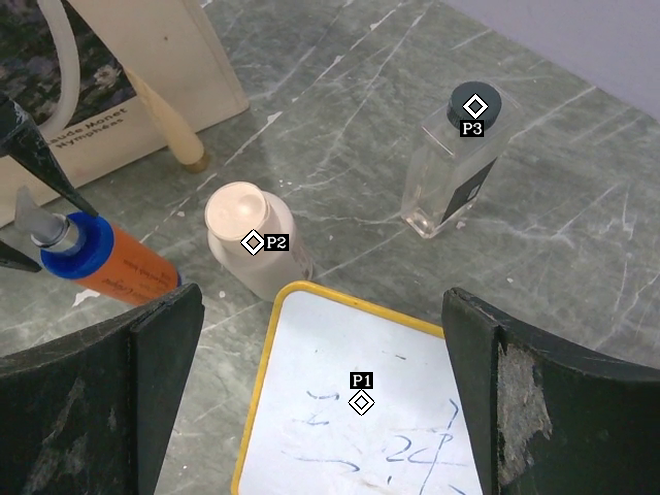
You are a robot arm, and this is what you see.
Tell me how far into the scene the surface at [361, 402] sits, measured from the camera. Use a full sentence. The surface at [361, 402] appears at a camera distance of 28.8 centimeters.
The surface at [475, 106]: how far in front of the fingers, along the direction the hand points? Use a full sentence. Along the tool axis, the surface at [475, 106] sits beyond the tool tip by 16.9 centimeters.
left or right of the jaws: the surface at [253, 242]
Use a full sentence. To grasp the surface at [253, 242], the jaws have to slide left.
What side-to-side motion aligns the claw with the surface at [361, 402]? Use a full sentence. The arm's lateral step to align the jaws with the surface at [361, 402] is 2.0 centimeters to the right.
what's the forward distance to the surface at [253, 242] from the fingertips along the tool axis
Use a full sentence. The forward offset of the surface at [253, 242] from the gripper's fingertips along the tool axis is 10.4 centimeters.
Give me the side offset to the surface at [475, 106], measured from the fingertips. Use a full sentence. The lateral move that lines the hand up with the surface at [475, 106] is 9.7 centimeters to the right.
